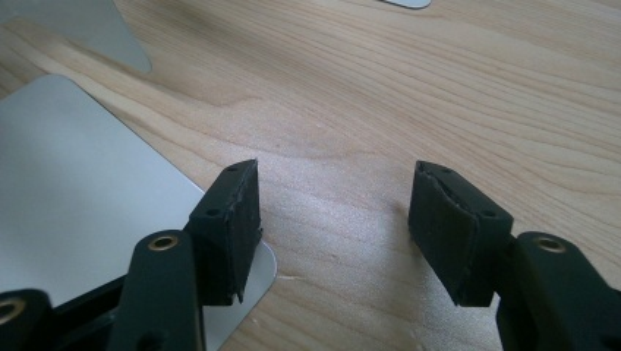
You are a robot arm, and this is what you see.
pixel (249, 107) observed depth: 0.133 m
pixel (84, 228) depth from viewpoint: 0.107 m
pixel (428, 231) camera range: 0.084 m
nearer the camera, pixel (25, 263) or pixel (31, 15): Pixel (25, 263)
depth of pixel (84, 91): 0.138 m
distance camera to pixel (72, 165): 0.119 m
